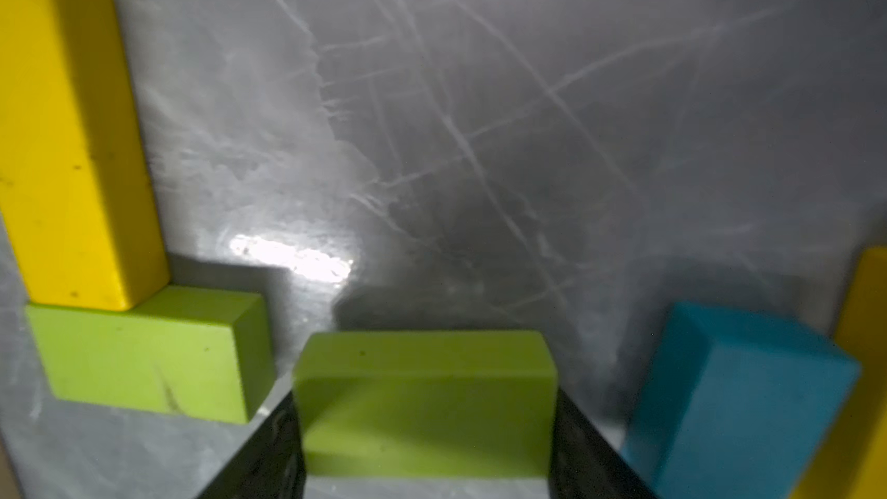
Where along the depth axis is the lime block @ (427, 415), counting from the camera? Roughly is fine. 0.08 m.
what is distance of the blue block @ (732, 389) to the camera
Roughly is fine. 0.08 m.
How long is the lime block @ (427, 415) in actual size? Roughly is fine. 0.06 m.
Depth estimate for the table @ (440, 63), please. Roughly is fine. 0.08 m.
